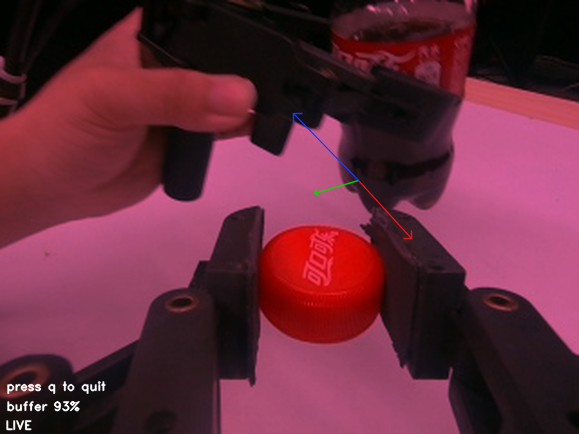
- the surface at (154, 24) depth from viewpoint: 0.152 meters
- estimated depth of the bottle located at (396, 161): 0.184 meters
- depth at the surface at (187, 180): 0.203 meters
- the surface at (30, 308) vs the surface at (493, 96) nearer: the surface at (30, 308)
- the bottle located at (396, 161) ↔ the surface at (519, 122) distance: 0.273 meters
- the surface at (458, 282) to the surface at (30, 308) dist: 0.308 meters
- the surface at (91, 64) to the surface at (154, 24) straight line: 0.031 meters
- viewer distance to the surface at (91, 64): 0.157 meters
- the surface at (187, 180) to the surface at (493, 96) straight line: 0.397 meters
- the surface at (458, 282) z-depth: 0.072 meters
